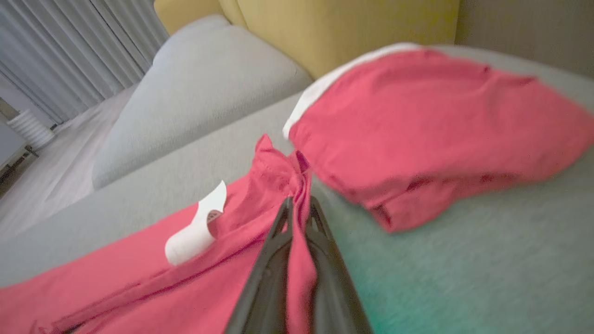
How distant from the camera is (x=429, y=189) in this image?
0.433 feet

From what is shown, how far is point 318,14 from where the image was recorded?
0.41 metres

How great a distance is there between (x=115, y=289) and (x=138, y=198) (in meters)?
0.14

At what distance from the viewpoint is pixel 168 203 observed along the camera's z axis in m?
0.23

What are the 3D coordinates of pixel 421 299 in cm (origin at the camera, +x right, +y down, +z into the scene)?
(6.3, 5.8, 11.4)

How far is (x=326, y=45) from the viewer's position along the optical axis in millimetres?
440

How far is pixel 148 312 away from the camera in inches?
4.98

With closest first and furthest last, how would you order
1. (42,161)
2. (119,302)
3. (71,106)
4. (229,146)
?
(119,302), (229,146), (42,161), (71,106)

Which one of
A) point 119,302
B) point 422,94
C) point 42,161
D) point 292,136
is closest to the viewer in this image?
point 119,302

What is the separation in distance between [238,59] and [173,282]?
629mm

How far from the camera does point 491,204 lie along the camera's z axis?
0.437 ft

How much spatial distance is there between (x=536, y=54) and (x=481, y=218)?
47.3cm

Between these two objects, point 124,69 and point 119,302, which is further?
point 124,69

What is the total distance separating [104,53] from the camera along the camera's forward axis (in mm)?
2659

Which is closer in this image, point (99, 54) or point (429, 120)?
point (429, 120)

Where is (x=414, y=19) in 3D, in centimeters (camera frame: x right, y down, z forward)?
(21.9, -31.2, 41.9)

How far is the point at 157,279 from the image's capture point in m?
0.14

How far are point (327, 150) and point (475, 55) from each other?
26.4 cm

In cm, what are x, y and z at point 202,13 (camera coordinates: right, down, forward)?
(-91.2, -164.8, 214.1)

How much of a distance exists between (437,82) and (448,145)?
0.07 metres

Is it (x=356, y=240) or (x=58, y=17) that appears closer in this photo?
(x=356, y=240)

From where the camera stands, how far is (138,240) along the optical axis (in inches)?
6.71

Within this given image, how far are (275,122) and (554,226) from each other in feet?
0.83
